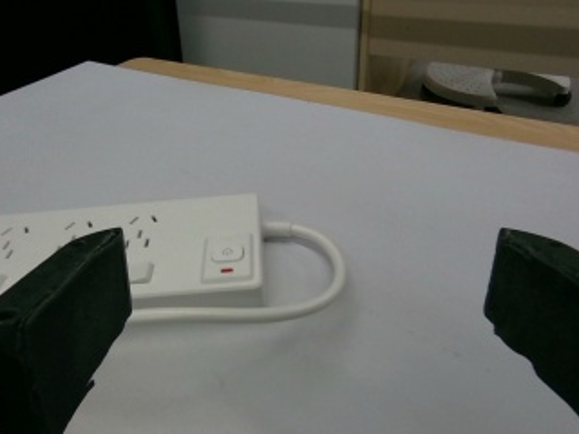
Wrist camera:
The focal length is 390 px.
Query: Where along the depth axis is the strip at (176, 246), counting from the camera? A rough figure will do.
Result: ~235 mm
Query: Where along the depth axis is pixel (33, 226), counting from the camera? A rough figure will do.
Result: ~256 mm
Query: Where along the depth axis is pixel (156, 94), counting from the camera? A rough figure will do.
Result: ~489 mm
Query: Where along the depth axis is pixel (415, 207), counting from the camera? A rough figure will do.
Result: ~292 mm
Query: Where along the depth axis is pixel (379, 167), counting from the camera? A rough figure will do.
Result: ~336 mm
